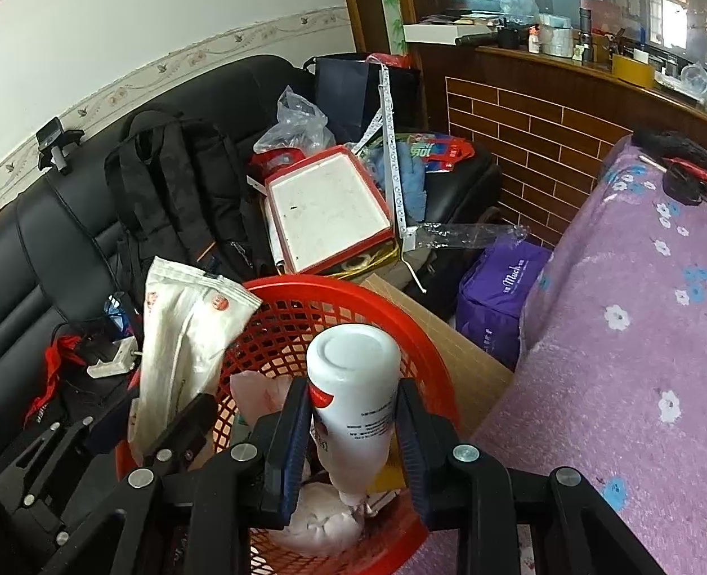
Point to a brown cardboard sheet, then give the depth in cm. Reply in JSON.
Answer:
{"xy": [469, 352], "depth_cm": 37.2}

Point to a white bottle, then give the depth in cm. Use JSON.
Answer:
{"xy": [353, 387], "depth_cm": 10.2}

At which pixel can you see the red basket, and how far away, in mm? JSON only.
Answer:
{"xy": [412, 335], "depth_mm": 193}

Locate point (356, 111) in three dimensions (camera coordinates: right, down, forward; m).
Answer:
(0.010, -0.496, 0.884)

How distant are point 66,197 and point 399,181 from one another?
34.14 inches

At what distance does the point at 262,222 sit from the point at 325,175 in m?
0.180

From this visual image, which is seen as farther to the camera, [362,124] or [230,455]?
[362,124]

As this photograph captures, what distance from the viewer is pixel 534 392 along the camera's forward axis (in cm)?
19.0

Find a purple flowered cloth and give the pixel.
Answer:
[666, 359]

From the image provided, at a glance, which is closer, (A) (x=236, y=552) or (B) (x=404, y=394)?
(A) (x=236, y=552)

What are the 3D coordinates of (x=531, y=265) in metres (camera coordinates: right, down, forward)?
(0.507, -0.065, 0.891)

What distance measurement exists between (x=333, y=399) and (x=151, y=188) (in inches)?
26.49

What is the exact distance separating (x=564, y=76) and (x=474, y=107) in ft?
1.047

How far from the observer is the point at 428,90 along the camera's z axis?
980mm

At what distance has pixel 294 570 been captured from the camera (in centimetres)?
15.5

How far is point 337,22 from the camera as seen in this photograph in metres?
1.166

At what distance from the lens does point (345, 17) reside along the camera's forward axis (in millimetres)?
1173

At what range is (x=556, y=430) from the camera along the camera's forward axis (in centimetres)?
16.7

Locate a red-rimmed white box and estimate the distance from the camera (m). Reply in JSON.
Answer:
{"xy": [328, 205], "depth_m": 0.712}

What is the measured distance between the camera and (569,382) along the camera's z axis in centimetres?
18.6

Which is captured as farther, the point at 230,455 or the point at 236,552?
the point at 230,455

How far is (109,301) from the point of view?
2.458 ft
